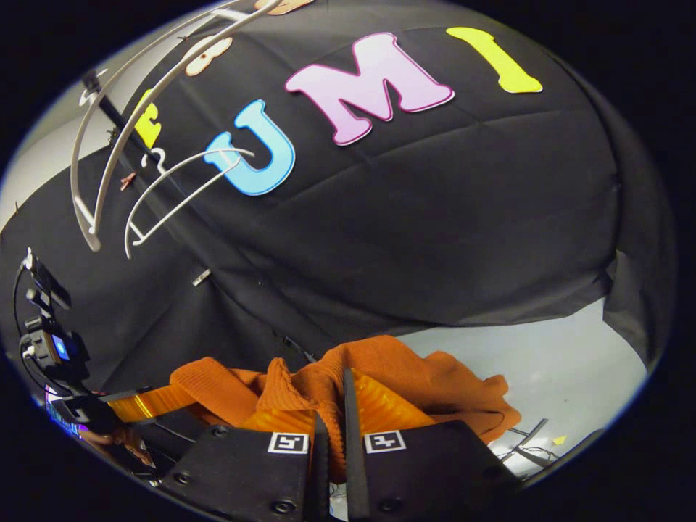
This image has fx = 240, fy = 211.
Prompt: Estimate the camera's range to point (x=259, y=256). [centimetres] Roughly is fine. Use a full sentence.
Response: In camera coordinates, point (x=259, y=256) has a depth of 88 centimeters.

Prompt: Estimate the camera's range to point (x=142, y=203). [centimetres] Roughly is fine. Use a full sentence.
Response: In camera coordinates, point (x=142, y=203) has a depth of 70 centimeters.

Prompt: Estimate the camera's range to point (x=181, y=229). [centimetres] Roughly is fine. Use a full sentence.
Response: In camera coordinates, point (x=181, y=229) has a depth of 84 centimeters.

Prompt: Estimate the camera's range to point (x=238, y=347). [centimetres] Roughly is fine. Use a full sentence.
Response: In camera coordinates, point (x=238, y=347) has a depth of 97 centimeters.

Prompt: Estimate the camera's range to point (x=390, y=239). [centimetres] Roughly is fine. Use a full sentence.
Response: In camera coordinates, point (x=390, y=239) has a depth of 70 centimeters.

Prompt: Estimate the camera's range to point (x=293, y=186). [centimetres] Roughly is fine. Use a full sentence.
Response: In camera coordinates, point (x=293, y=186) has a depth of 64 centimeters.

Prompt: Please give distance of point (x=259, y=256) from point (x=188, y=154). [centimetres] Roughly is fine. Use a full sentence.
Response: The real-world distance between point (x=259, y=256) and point (x=188, y=154) is approximately 55 centimeters.

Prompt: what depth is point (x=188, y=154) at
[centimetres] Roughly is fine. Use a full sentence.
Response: The distance between the lens and point (x=188, y=154) is 61 centimeters.

